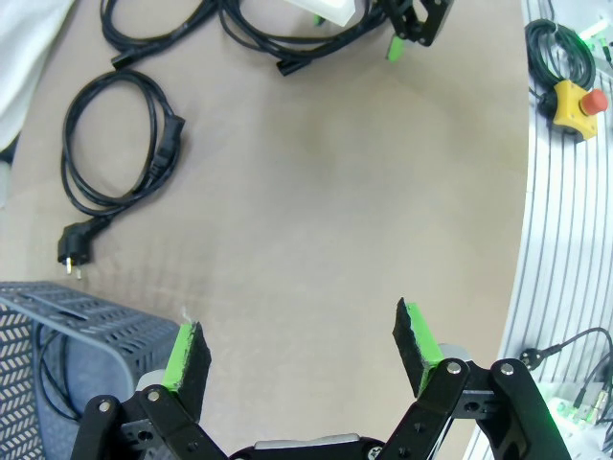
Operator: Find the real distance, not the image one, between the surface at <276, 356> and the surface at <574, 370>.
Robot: Estimated: 513mm.
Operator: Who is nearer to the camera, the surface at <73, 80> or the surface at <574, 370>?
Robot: The surface at <73, 80> sits closer.
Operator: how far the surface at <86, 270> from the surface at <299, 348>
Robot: I get 234mm.
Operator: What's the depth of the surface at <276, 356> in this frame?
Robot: It's about 308mm away.
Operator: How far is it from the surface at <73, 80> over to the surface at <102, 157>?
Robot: I'd say 124mm.
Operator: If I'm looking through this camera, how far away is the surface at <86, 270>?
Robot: Around 314mm.
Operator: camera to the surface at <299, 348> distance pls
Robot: 308mm.
